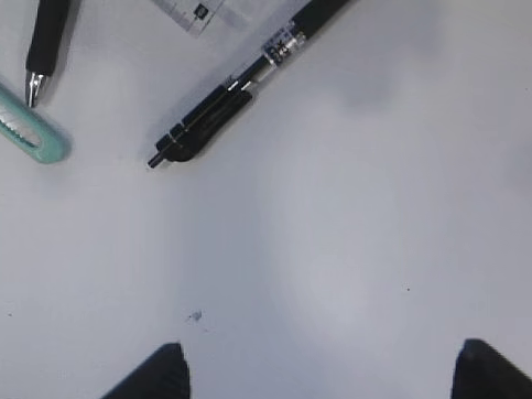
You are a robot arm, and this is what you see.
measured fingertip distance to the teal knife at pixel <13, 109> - 0.208 metres
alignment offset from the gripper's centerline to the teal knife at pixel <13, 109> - left: 0.136 metres and up: 0.026 metres
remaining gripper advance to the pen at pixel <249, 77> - 0.157 metres
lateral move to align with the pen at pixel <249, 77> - left: 0.028 metres
